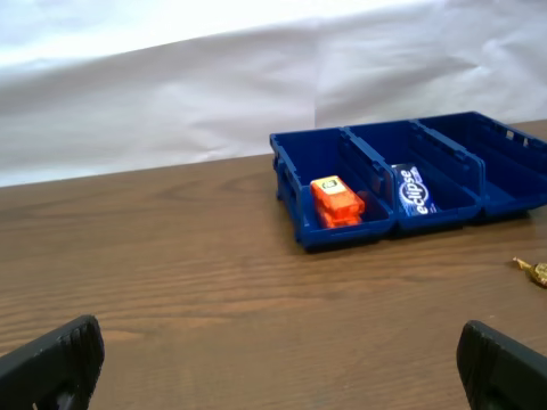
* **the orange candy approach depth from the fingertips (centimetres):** 28.9
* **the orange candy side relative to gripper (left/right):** right
